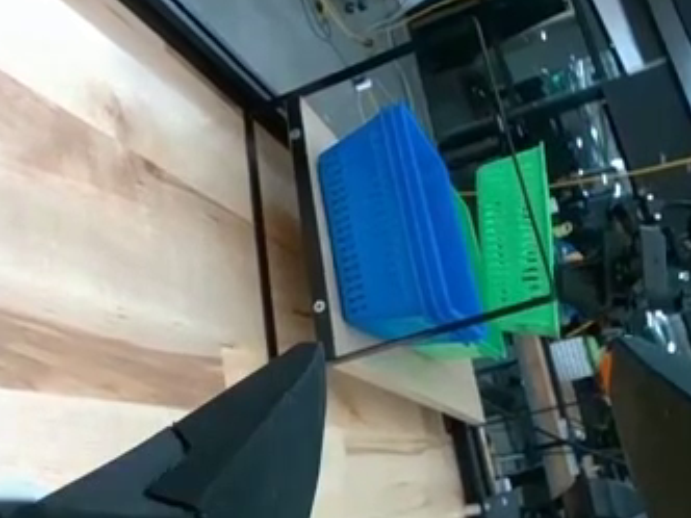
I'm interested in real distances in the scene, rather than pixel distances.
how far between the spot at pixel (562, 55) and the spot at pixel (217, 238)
442.8 centimeters
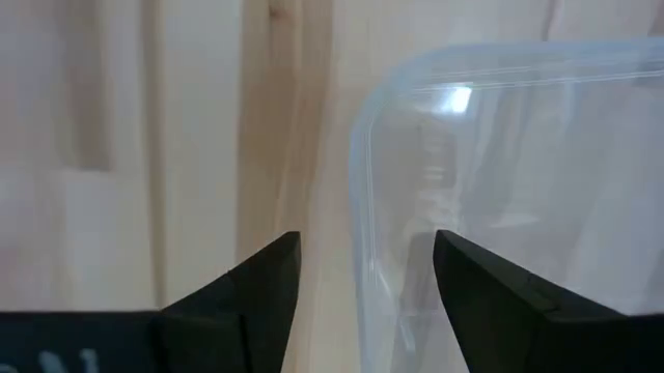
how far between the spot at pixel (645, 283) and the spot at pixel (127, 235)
29.2 centimeters
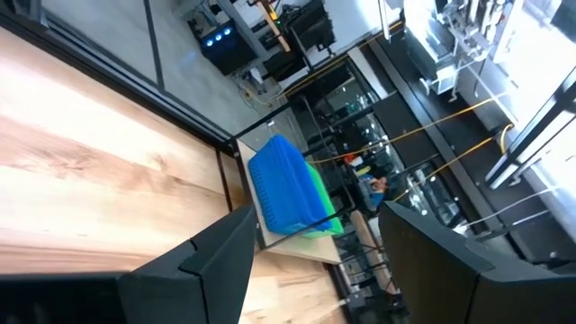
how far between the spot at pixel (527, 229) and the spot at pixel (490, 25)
262.5 centimeters
